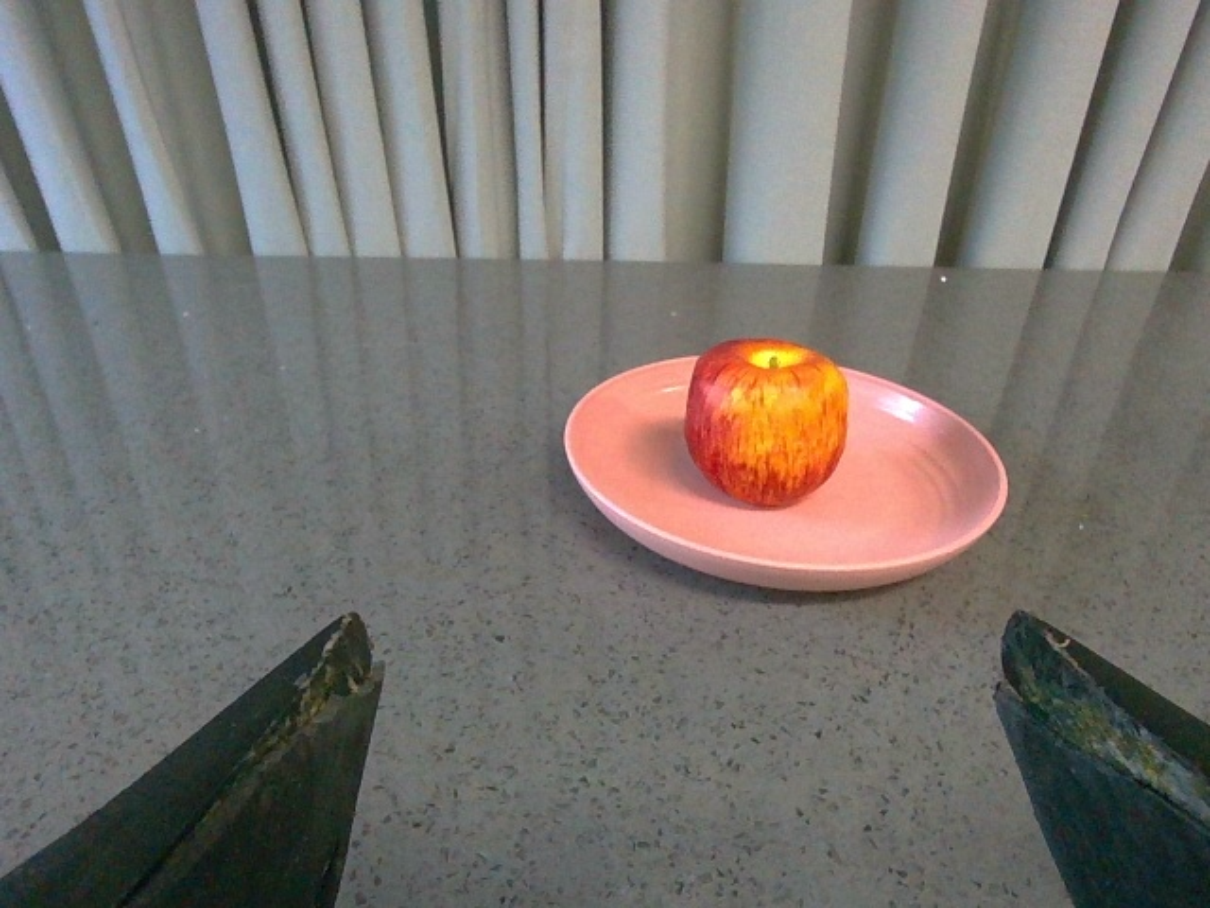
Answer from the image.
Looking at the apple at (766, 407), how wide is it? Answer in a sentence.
The real width of the apple at (766, 407) is roughly 6.7 cm.
